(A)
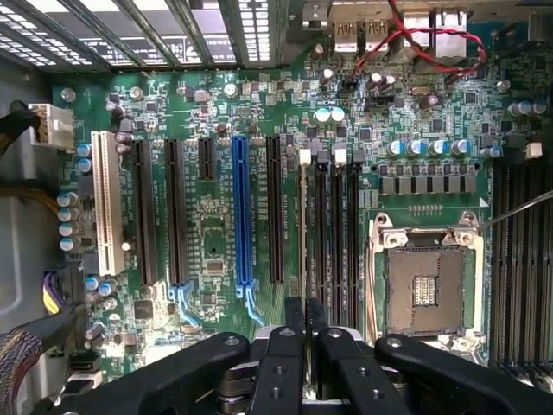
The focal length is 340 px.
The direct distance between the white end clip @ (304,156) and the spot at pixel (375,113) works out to 56 millimetres.
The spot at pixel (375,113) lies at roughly 210 millimetres from the camera.
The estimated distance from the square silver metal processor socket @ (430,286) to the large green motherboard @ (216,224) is 143 millimetres.
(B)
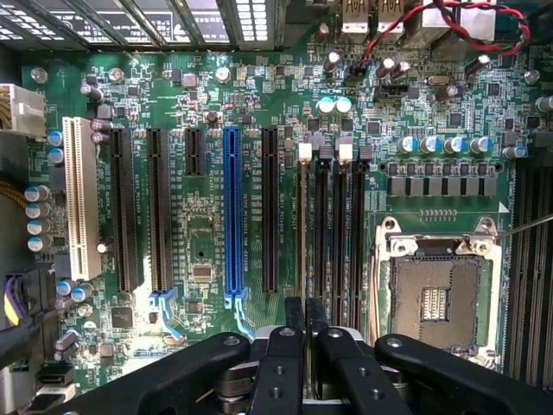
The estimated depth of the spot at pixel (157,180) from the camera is 181 millimetres.
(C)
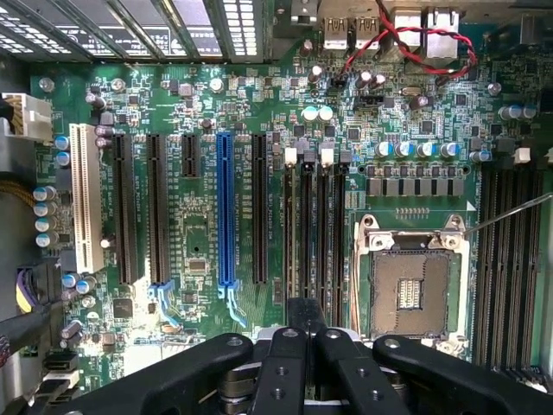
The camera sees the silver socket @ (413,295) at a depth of 216 millimetres.
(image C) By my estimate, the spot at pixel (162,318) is 213 millimetres from the camera.
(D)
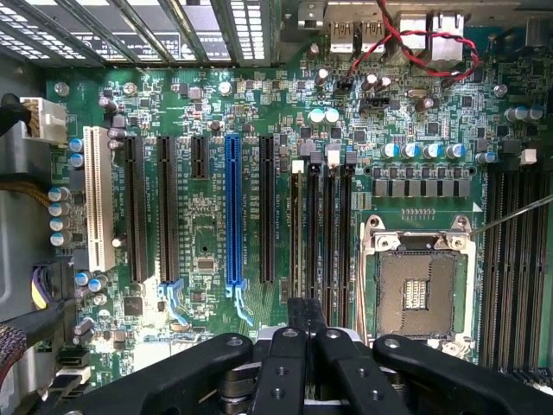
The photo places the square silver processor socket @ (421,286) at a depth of 217 millimetres.
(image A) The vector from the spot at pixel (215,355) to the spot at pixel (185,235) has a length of 126 millimetres.
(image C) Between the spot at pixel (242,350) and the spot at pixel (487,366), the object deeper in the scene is the spot at pixel (487,366).
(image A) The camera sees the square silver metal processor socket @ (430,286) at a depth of 218 millimetres.
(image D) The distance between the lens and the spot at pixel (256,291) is 217 millimetres.
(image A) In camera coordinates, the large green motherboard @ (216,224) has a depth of 214 millimetres.
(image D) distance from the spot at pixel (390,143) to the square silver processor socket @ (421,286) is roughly 93 millimetres
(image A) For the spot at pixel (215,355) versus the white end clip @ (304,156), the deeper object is the white end clip @ (304,156).
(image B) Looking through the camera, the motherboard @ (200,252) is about 192 millimetres away.
